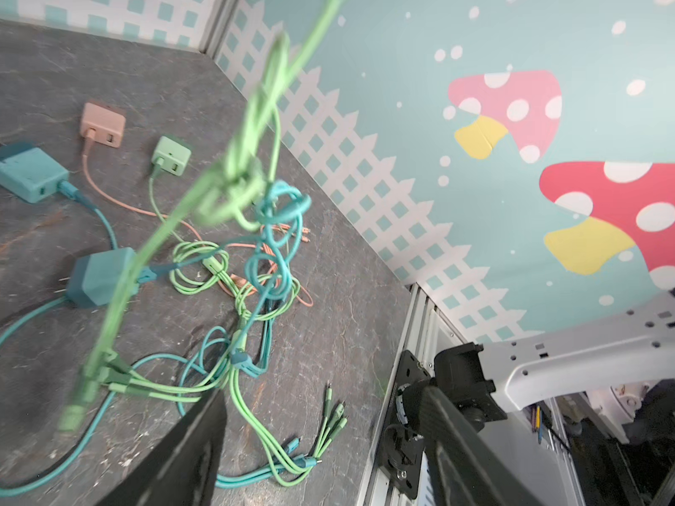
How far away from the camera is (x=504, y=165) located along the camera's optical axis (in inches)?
21.43

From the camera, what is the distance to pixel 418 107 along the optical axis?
1.825ft

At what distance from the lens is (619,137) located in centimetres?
47.2

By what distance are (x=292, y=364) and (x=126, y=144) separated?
13.74 inches

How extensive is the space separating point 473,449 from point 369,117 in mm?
614

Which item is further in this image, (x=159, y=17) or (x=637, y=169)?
(x=159, y=17)

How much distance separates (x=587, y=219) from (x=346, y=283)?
0.44 meters

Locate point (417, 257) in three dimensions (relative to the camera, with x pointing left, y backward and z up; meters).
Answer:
(-0.186, -0.682, -0.008)

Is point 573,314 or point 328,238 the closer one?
point 328,238

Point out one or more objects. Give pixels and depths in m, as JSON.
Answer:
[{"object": "teal adapter", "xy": [103, 276], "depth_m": 0.242}]

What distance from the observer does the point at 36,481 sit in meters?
0.18

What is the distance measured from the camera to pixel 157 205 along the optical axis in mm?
344

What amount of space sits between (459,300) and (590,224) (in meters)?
0.27

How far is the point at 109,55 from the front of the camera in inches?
16.40

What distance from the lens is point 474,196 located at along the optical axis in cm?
58.5

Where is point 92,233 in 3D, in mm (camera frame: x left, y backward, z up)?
(256, -278, 19)

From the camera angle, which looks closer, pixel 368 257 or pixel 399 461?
pixel 399 461

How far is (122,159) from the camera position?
1.122 feet
